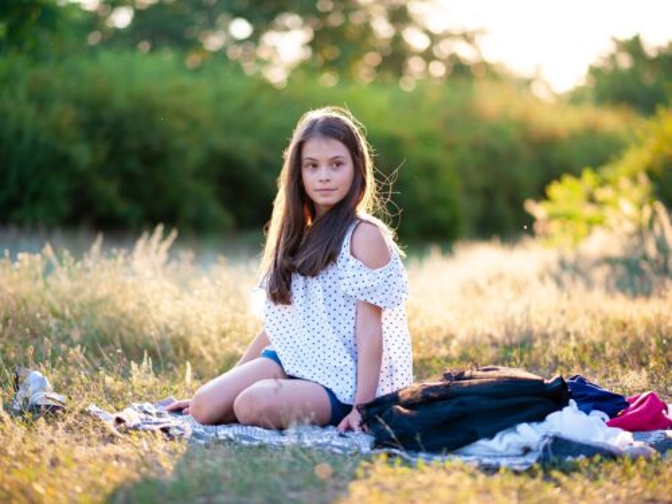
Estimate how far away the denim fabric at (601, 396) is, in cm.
406.6
